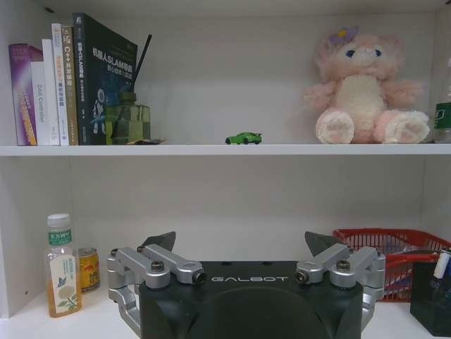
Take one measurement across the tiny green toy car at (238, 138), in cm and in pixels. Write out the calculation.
Actual span ≈ 7.6 cm
Edge pixels: (226, 138), (261, 138)
Apparent span = 261 − 226 = 35 px
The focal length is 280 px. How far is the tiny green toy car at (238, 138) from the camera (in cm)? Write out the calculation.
Distance = focal length × actual span ÷ apparent span = 280 × 7.6 ÷ 35 = 60.8 cm
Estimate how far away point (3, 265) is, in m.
0.543
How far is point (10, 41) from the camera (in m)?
0.557
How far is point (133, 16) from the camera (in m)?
0.692
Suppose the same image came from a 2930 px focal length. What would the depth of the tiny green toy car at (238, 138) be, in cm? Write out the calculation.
Distance = focal length × actual span ÷ apparent span = 2930 × 7.6 ÷ 35 = 636.2 cm
